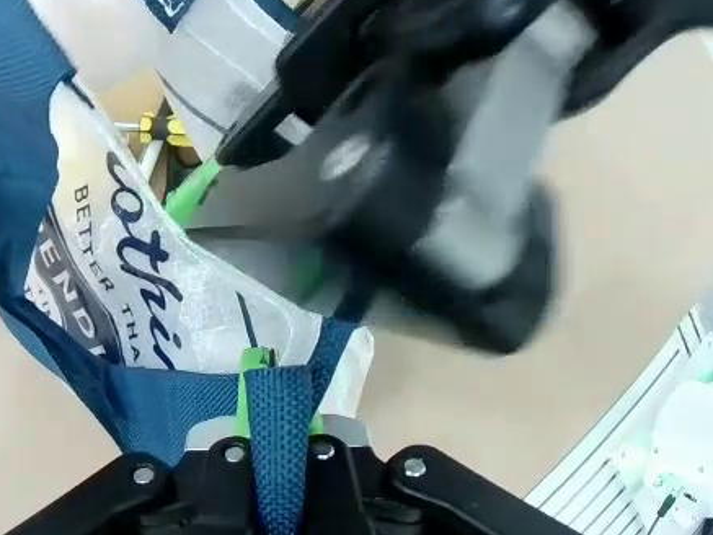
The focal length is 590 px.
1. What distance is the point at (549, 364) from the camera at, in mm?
Approximately 463 millimetres.
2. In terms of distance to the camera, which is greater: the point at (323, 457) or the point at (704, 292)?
Farther: the point at (704, 292)
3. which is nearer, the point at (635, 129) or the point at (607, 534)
That's the point at (635, 129).
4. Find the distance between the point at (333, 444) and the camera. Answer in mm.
Somewhere near 114 millimetres.
